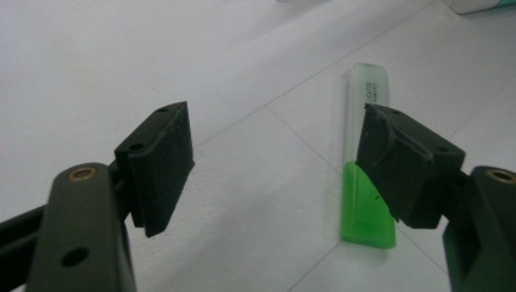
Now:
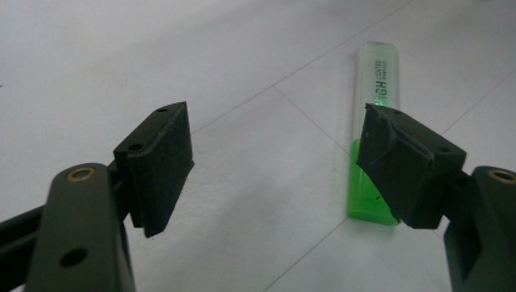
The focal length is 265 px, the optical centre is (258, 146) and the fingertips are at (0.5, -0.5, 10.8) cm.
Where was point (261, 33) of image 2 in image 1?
[253, 52]
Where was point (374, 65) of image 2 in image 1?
[365, 86]
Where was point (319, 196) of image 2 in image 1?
[313, 219]
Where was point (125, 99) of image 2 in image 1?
[116, 117]
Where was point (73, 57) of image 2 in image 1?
[63, 74]
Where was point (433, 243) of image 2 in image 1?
[427, 267]
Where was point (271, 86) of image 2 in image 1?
[264, 106]
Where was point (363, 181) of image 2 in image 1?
[356, 205]
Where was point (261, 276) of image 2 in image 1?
out of view
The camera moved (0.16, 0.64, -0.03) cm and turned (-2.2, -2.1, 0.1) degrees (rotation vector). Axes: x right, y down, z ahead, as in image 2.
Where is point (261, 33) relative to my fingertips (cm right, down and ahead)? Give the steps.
Same point in image 1: (253, 52)
Lens distortion: small
With the camera's turn undone = (253, 52) rotated by (2.2, 2.1, -0.1) degrees = (263, 40)
Shift in y = 40 - 33 = 7 px, too small to triangulate
Estimated depth ≈ 20.8 cm
Right of the camera = (x - centre x) × depth / focal length = (261 - 258) × 20.8 / 265 = 0.2 cm
Down from the camera = (y - centre y) × depth / focal length = (33 - 146) × 20.8 / 265 = -8.9 cm
From the fingertips = (right, down, depth) - fingertips = (0.2, -8.9, 20.8) - (0.5, -0.5, 10.8) = (-0.3, -8.4, 10.0) cm
Is that point where the fingertips would close? no
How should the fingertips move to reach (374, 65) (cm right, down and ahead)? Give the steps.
Same point in image 1: (365, 86)
Lens distortion: small
With the camera's turn undone = (365, 86) rotated by (2.2, 2.1, -0.1) degrees = (377, 74)
Shift in y = 74 - 65 = 9 px, too small to triangulate
Estimated depth ≈ 16.4 cm
Right of the camera = (x - centre x) × depth / focal length = (374 - 258) × 16.4 / 265 = 7.2 cm
Down from the camera = (y - centre y) × depth / focal length = (65 - 146) × 16.4 / 265 = -5.0 cm
From the fingertips = (right, down, depth) - fingertips = (7.2, -5.0, 16.4) - (0.5, -0.5, 10.8) = (6.7, -4.5, 5.6) cm
Is that point where the fingertips would close? no
